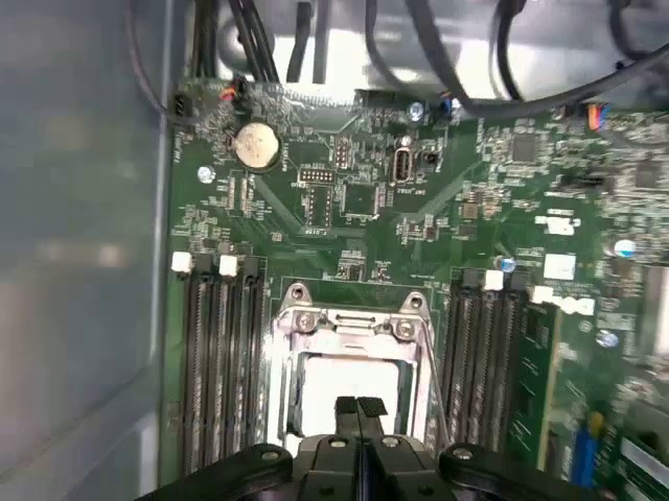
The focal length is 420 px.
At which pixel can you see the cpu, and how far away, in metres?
(349,374), 0.193 metres

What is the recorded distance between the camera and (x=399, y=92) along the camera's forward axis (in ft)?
0.63

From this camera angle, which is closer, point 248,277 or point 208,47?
point 248,277

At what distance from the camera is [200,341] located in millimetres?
199

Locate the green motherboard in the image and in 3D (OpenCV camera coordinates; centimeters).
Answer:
(344, 198), at (0.5, -2.7, 19.5)

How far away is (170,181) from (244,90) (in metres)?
0.06

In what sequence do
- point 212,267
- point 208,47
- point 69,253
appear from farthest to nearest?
point 208,47 → point 212,267 → point 69,253

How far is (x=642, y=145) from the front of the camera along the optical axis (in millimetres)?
191

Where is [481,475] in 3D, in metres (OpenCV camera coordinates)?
(0.036, 0.053, 0.100)

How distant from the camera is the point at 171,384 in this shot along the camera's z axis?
20.1 cm

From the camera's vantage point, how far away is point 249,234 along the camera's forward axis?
0.20 m

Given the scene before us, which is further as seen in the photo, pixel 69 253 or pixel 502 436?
pixel 502 436

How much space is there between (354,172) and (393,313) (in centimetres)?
6.8

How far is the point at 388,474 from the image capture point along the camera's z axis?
3.68 inches

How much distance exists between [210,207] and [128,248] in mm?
44

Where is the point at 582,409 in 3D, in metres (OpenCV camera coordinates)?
(0.123, 0.075, 0.201)

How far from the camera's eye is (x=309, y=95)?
19.2 centimetres

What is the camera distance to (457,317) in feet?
0.64

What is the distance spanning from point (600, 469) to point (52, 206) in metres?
0.24

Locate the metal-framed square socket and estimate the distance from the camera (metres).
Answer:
(315, 325), 0.193 metres
